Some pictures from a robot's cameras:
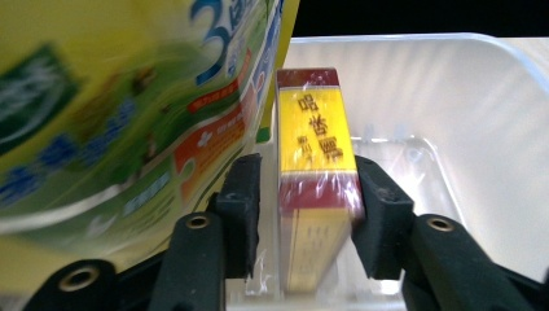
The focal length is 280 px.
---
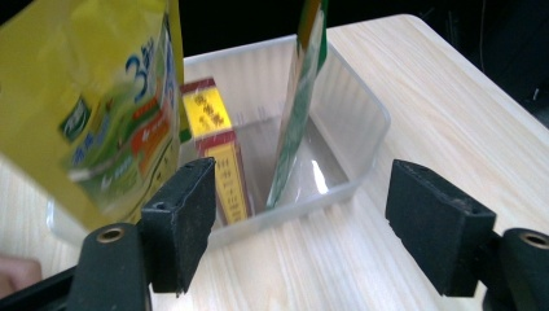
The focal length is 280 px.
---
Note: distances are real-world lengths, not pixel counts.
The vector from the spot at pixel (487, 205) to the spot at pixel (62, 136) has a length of 33.4 cm.
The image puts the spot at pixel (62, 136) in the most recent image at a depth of 10.2 cm.
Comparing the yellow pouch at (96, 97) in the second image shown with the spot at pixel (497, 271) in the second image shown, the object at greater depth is the yellow pouch at (96, 97) in the second image shown.
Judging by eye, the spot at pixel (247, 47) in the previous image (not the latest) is 9.4 cm from the camera.
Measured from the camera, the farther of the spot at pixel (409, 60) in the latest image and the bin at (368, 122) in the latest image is the spot at pixel (409, 60) in the latest image.
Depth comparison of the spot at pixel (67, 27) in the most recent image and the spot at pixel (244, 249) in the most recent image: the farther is the spot at pixel (244, 249) in the most recent image.
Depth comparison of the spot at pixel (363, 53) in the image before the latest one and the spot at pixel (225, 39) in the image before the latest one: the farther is the spot at pixel (363, 53) in the image before the latest one.
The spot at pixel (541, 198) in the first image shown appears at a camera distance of 14.7 cm.
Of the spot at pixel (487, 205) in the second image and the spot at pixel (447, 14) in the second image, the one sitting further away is the spot at pixel (447, 14) in the second image.
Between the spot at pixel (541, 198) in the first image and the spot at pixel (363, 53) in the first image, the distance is 12.5 cm.
